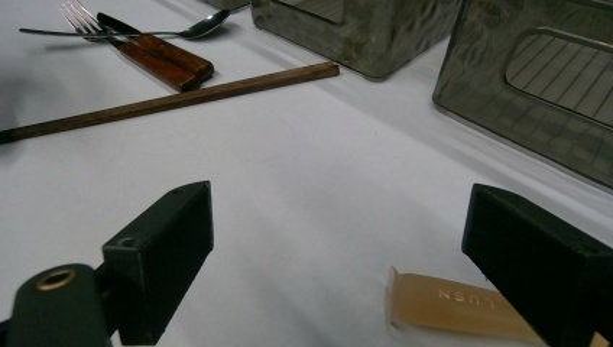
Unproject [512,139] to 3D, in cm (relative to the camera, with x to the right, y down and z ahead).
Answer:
(11.7, -2.0, 17.7)

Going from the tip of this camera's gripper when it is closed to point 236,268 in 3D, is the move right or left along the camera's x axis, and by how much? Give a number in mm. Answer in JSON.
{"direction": "left", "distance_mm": 40}

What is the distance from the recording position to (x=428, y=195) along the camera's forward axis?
0.16m

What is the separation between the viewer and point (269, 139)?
0.19 meters

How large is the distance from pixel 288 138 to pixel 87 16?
0.28 meters

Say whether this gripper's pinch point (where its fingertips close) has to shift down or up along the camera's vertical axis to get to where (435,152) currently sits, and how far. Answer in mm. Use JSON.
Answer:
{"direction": "up", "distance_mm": 21}

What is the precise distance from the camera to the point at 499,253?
81 mm

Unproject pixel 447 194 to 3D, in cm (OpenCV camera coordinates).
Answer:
(7.2, 1.0, 15.9)

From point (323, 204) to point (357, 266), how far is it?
36 mm

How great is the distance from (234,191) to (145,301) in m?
0.11

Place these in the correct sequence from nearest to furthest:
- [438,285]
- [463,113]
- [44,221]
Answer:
1. [438,285]
2. [44,221]
3. [463,113]

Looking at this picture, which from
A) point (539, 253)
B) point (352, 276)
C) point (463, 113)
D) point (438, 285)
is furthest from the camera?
point (463, 113)

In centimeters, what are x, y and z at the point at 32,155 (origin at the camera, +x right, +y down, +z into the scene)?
(-17.2, -1.2, 19.7)

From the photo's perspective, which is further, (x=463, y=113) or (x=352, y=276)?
(x=463, y=113)

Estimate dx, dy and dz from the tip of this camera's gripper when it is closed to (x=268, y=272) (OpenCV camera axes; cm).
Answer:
(-2.5, 3.5, 2.6)

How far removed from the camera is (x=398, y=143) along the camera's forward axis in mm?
184

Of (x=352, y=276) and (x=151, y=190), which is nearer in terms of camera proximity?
(x=352, y=276)

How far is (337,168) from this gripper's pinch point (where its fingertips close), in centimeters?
6.4

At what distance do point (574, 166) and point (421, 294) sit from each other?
11.7 cm

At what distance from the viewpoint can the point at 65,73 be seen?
258mm

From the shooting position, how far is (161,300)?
2.64 inches

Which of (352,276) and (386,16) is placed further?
(386,16)

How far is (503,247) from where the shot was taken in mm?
80

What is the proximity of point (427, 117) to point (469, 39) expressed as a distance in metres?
0.05

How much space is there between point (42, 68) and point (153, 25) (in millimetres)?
103

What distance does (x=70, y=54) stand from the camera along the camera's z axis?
27.8 cm

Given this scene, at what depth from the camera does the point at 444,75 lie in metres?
0.18
